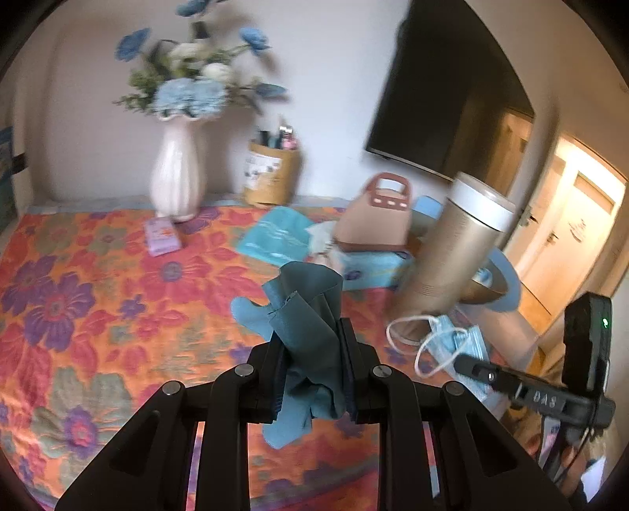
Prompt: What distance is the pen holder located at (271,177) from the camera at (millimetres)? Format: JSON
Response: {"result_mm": 410}

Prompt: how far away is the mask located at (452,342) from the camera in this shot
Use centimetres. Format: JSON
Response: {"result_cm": 19.0}

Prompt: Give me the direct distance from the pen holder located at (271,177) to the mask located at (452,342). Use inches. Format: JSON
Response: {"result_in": 14.8}

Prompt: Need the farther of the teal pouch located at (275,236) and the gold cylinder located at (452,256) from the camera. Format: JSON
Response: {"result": "teal pouch"}

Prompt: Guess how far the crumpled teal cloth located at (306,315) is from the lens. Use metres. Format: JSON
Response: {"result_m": 0.091}

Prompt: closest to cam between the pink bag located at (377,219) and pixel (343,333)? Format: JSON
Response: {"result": "pixel (343,333)"}

